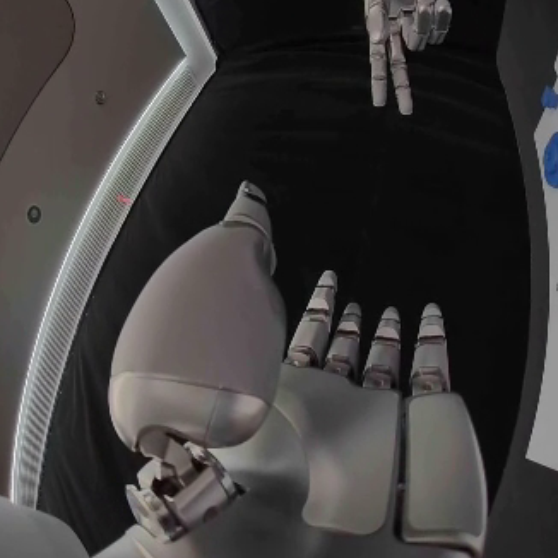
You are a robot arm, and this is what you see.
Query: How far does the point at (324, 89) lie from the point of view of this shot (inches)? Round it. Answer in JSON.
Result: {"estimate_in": 35}
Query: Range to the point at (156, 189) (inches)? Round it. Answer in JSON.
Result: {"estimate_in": 45}
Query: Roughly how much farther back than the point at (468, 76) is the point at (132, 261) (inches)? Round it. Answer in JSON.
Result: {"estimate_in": 16}
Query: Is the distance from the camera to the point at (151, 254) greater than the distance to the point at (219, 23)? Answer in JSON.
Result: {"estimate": false}
